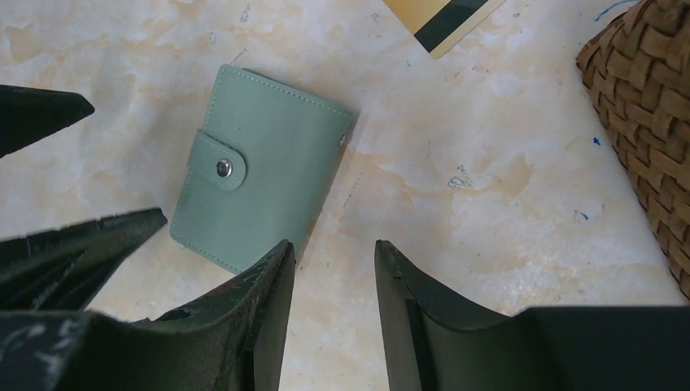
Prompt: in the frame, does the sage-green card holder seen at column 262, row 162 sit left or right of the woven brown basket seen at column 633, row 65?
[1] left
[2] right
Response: 1

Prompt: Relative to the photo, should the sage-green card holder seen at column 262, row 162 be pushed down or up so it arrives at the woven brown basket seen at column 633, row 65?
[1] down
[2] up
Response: 2

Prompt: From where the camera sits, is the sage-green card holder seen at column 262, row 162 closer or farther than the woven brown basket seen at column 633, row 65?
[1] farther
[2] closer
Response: 1

